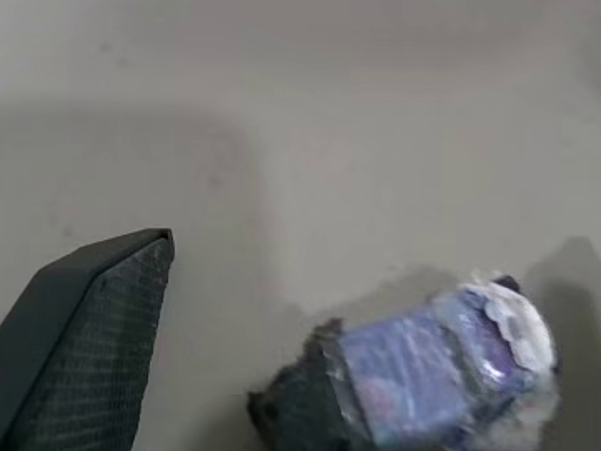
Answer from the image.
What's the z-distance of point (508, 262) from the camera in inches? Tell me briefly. The camera is 4.2 in from point (508, 262).
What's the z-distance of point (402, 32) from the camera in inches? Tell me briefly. The camera is 5.0 in from point (402, 32).
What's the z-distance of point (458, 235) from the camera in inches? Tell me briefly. The camera is 4.2 in from point (458, 235).
